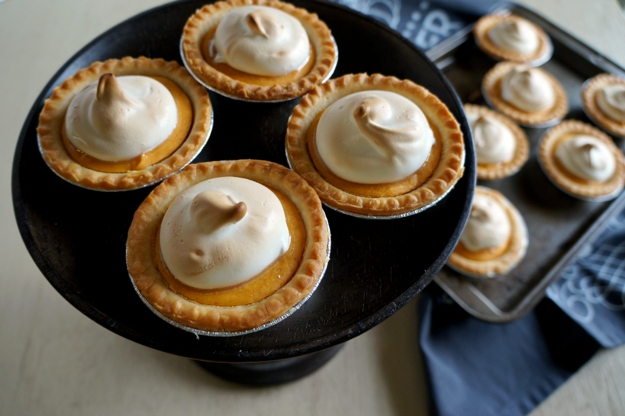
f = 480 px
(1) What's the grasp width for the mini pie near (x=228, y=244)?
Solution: 8 centimeters
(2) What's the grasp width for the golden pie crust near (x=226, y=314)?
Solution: 8 centimeters
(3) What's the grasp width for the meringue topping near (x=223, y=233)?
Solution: 5 centimeters
